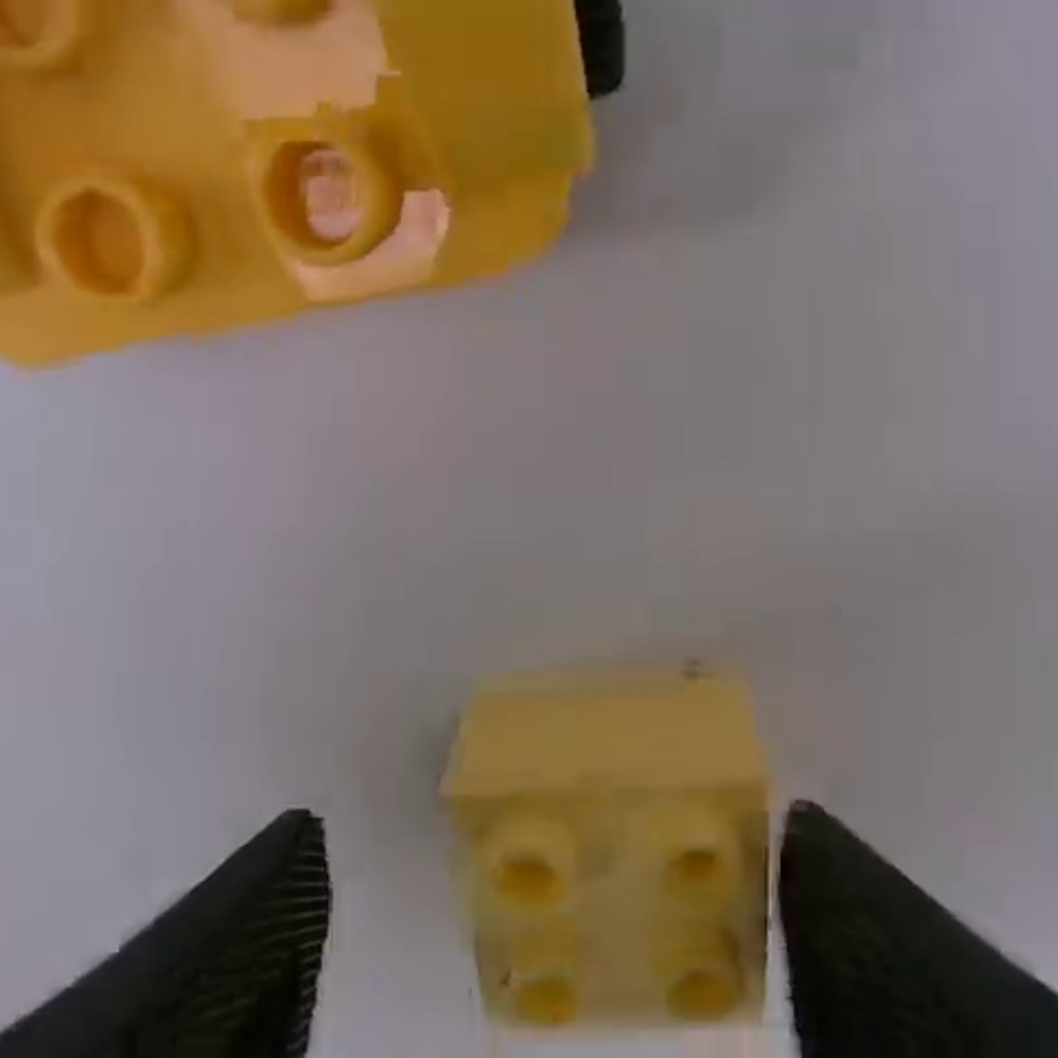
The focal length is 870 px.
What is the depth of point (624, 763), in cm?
8.5
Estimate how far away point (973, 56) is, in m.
0.074
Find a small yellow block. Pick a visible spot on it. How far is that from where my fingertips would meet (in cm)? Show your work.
Where the fingertips would meet: at (551, 855), depth ≈ 9.5 cm
Small yellow block: at (611, 763), depth ≈ 8.5 cm
Ahead = object depth − fingertip depth = 8.5 − 9.5 = -1.0 cm
Right of the fingertips ≈ 0.6 cm
Down from the fingertips ≈ -1.3 cm
Distance = √(ahead² + right² + down²) = √((-1.0)² + 0.6² + (-1.3)²) = 1.7 cm
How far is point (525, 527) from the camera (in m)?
0.094
